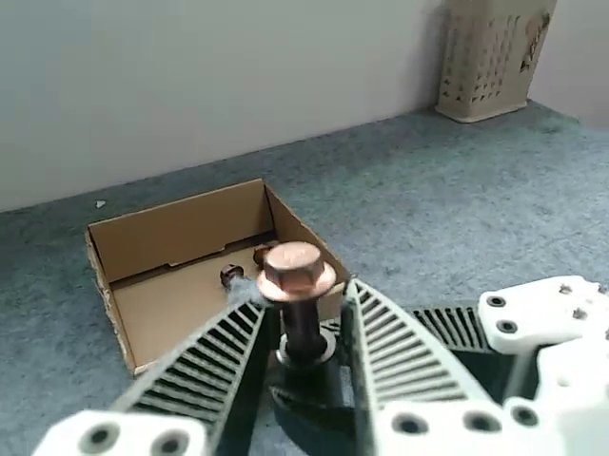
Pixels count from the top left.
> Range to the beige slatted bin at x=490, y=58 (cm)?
The camera is 58.4 centimetres from the beige slatted bin at x=490, y=58.
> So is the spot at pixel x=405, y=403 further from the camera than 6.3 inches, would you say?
nope
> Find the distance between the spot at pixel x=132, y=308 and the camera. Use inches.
Approximately 13.1 inches.
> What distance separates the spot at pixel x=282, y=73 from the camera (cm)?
Estimated at 51.9 centimetres.
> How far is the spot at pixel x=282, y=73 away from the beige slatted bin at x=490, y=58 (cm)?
Best guess: 29.0 centimetres.
